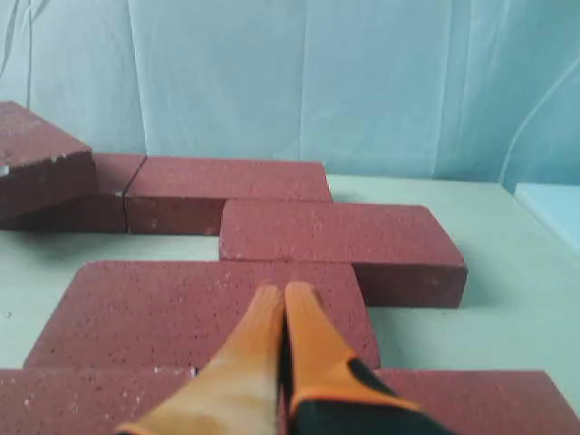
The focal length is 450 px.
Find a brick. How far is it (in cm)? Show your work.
Pixel: (408, 263)
Opposite edges: (219, 250), (462, 257)
Size in pixels = √((462 - 219)² + (257 - 250)²) = 243 px
Physical size ≈ 23.1 cm
Depth = focal length × physical size / size in pixels = 450 × 23.1 / 243 = 42.8 cm
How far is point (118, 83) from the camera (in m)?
0.679
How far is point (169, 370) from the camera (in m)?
0.287
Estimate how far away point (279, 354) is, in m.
0.089
